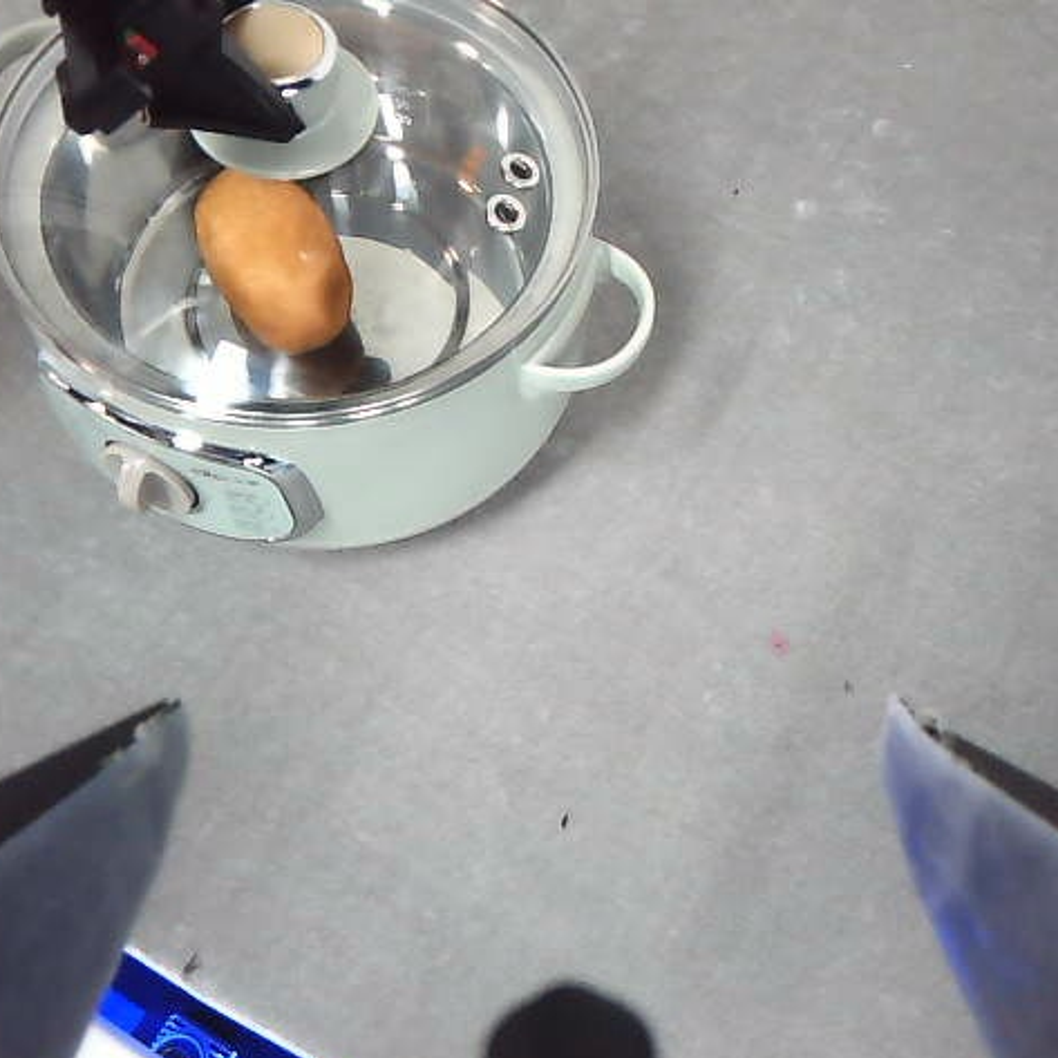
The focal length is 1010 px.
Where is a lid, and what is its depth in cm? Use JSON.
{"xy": [473, 112], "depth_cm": 45.0}
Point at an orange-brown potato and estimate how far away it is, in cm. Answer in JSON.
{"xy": [271, 258], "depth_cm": 42.3}
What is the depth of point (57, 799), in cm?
9.7
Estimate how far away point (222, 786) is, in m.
0.443
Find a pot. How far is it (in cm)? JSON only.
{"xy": [405, 459], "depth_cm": 40.2}
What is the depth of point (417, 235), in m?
0.526
